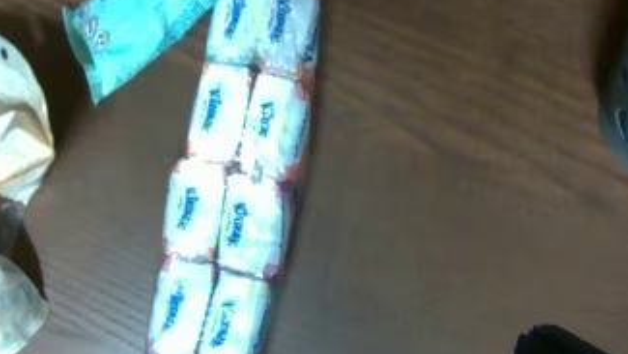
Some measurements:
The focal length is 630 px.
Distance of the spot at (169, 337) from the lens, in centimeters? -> 32.4 centimetres.
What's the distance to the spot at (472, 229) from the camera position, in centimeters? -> 40.6 centimetres.
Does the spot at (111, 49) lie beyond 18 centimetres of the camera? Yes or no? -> Yes.
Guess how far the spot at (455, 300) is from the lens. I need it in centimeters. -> 40.5 centimetres.
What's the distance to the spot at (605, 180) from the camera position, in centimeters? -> 41.3 centimetres.
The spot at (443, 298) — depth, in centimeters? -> 40.5 centimetres.
